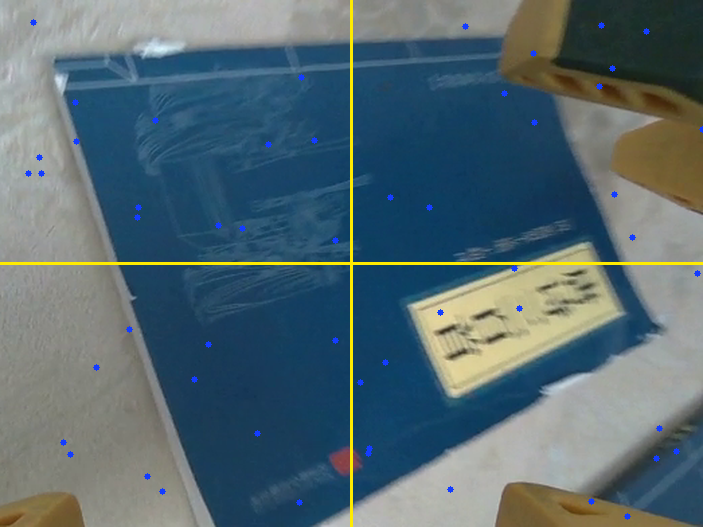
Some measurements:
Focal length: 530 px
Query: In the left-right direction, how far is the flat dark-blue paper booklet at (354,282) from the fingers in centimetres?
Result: 2.0 right
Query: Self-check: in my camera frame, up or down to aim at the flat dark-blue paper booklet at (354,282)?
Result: up
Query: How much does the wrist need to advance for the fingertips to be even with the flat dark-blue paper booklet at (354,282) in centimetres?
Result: 7.0
